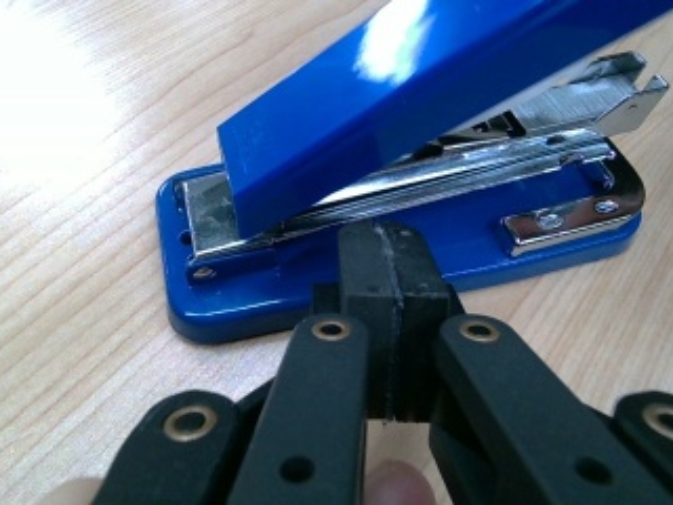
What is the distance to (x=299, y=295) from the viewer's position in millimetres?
108

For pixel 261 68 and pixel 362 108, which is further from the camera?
pixel 261 68

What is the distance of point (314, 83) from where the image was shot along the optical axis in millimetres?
92

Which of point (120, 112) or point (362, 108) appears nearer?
point (362, 108)

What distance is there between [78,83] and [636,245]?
0.630ft

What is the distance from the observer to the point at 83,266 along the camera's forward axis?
0.121m

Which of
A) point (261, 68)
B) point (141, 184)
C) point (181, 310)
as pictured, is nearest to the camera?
point (181, 310)

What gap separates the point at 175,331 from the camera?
0.113 m

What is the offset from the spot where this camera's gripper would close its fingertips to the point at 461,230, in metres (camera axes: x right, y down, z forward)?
(0.025, -0.008, 0.009)

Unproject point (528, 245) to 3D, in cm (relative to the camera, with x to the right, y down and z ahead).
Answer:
(4.9, -0.2, 11.6)

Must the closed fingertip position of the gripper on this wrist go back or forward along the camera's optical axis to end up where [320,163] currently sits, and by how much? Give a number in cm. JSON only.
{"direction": "back", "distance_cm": 2.4}

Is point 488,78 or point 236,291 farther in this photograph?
point 236,291

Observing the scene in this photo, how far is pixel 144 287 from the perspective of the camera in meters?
0.119

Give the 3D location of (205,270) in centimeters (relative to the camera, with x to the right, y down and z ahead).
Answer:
(-3.1, 0.4, 10.6)

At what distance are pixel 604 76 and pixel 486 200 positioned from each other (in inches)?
1.72

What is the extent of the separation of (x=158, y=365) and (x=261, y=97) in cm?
6.6

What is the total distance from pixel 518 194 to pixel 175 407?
11.0 centimetres

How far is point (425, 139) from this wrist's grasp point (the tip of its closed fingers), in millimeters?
34

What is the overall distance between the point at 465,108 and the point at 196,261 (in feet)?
0.218

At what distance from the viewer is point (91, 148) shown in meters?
0.145

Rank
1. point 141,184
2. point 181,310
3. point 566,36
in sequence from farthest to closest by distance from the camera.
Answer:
1. point 141,184
2. point 181,310
3. point 566,36

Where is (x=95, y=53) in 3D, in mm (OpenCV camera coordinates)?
(-92, -76, 171)

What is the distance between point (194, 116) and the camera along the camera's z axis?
155 mm

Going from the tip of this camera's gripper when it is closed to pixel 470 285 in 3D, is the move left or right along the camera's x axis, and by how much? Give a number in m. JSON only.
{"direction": "right", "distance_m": 0.027}

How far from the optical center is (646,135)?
162 millimetres

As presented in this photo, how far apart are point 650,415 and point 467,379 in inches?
0.66

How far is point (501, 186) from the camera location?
0.127 metres
